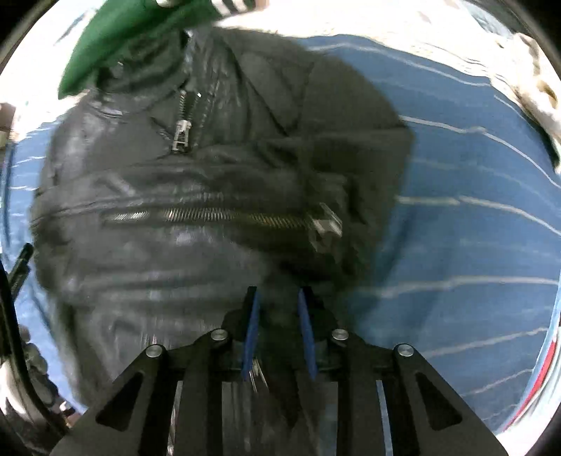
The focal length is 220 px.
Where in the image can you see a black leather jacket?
[196,196]

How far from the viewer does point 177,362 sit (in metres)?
0.07

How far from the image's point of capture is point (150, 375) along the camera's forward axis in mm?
52

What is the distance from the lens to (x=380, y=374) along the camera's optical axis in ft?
0.20

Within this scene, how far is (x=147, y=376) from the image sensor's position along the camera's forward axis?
0.05 metres

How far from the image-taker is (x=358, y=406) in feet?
0.14

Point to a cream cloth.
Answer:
(536, 91)

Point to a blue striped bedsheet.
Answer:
(473, 245)

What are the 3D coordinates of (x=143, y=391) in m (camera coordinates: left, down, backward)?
(0.042, 0.047, -0.045)

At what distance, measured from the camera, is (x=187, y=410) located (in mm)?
42

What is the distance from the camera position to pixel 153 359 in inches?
2.35

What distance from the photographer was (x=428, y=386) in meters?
0.05
